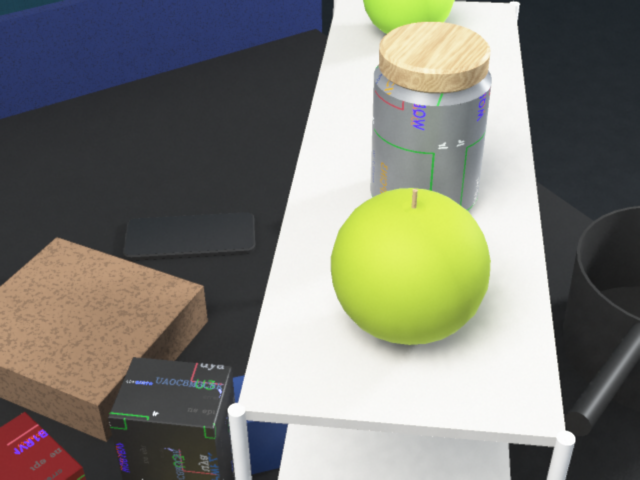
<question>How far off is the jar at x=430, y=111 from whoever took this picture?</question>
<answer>Approx. 19.8 in</answer>
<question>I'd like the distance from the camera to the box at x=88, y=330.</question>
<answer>Approx. 36.2 in</answer>
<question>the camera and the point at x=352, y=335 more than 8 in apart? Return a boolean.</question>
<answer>True</answer>
